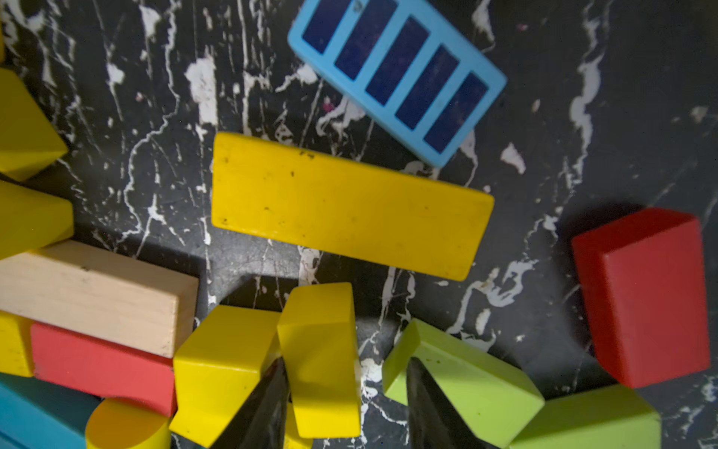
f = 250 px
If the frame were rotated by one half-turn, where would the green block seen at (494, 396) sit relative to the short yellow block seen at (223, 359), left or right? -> left
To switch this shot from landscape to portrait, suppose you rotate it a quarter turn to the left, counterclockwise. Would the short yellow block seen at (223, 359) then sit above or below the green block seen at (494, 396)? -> below
